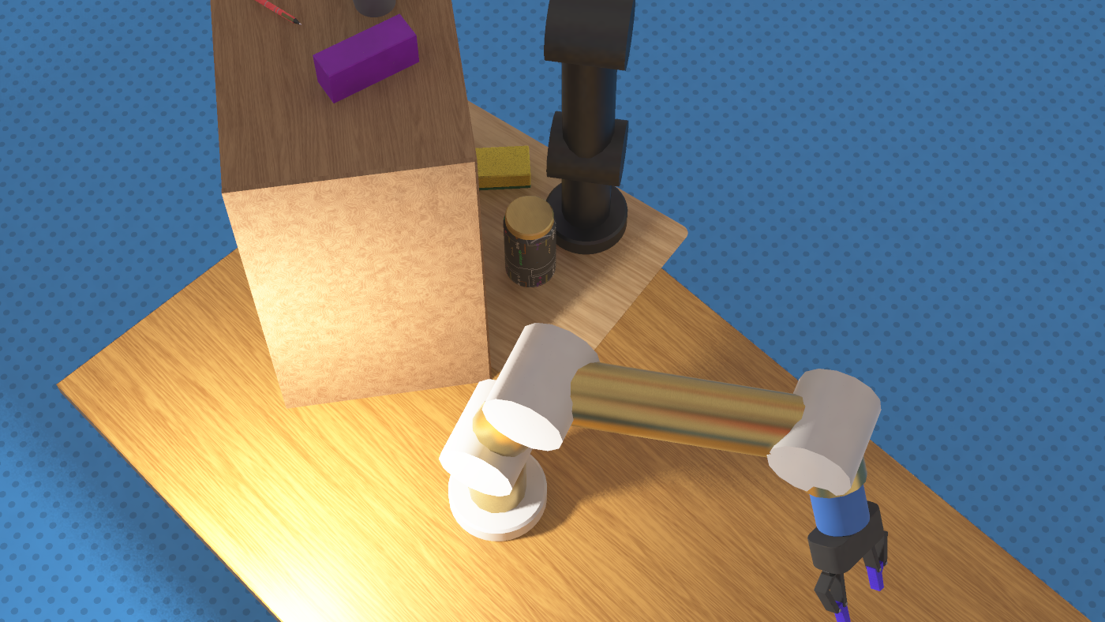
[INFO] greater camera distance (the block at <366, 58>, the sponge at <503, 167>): sponge
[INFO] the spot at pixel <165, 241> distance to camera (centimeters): 340
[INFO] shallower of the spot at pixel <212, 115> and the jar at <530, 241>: jar at <530, 241>
